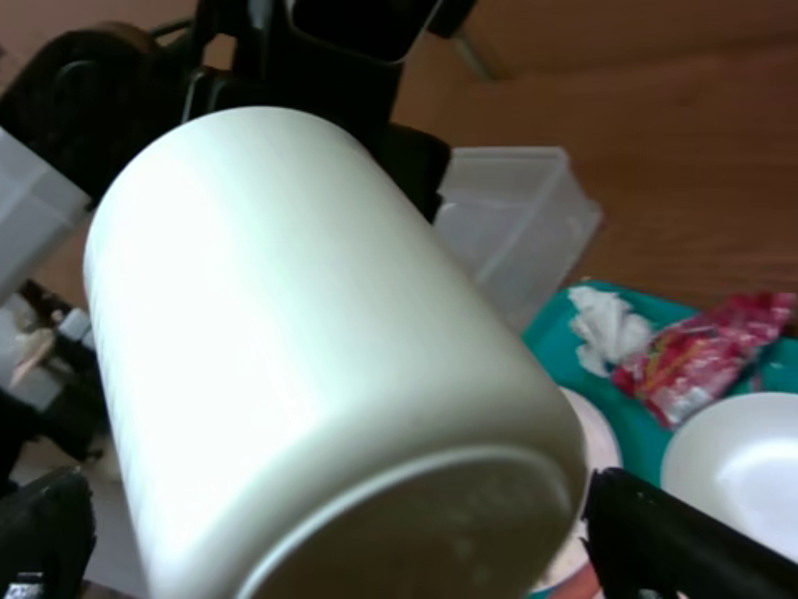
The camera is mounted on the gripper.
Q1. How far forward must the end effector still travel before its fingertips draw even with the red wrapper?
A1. about 0.288 m

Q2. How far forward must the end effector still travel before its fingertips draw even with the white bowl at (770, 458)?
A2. about 0.208 m

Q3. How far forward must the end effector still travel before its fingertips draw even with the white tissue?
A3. about 0.344 m

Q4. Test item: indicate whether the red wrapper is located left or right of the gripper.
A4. right

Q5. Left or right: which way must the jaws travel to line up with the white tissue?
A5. right

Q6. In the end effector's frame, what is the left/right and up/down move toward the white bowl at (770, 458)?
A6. right: 0.284 m and down: 0.172 m

